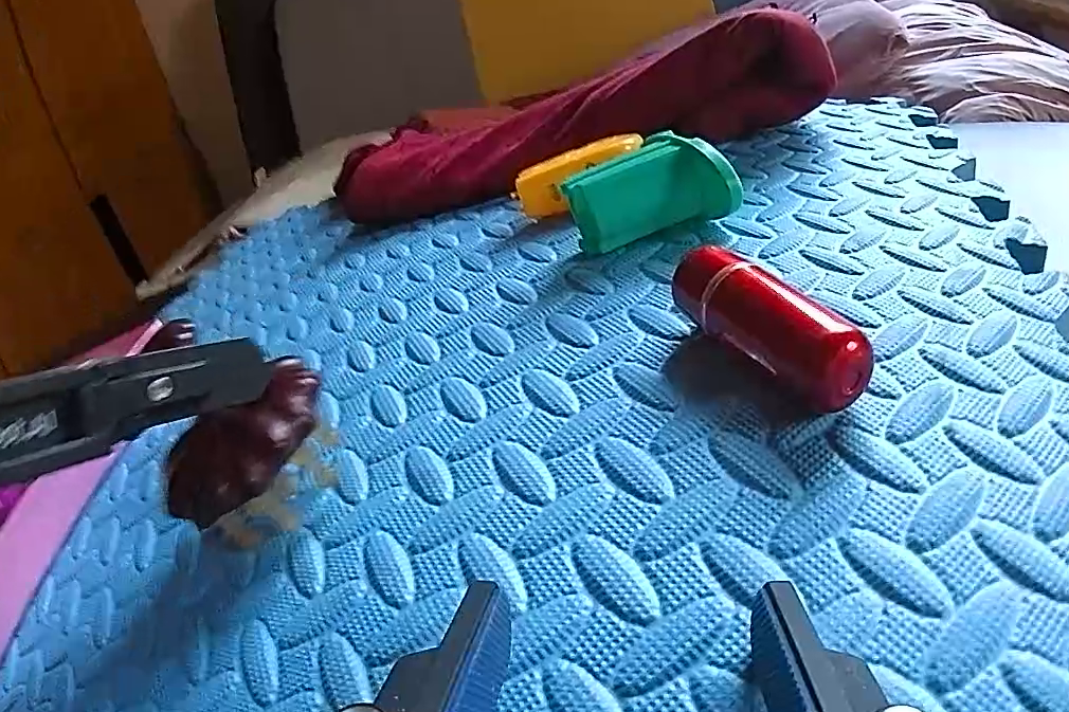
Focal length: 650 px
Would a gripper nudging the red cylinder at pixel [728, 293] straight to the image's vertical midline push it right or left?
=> left
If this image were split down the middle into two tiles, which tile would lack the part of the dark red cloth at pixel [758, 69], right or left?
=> left
